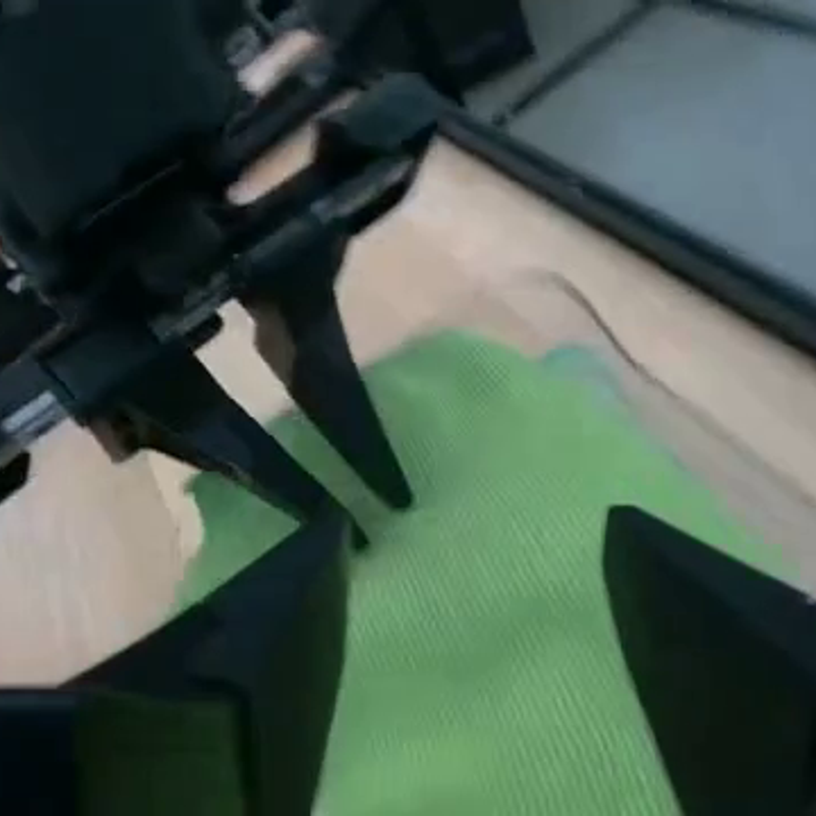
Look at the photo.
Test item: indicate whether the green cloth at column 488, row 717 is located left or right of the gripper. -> Right.
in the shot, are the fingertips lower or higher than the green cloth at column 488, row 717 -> Higher.
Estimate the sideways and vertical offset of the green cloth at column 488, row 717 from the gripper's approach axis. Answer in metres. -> 0.011 metres to the right / 0.081 metres down.
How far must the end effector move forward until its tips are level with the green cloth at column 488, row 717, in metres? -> About 0.050 metres.
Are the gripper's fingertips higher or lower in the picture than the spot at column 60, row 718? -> Higher.
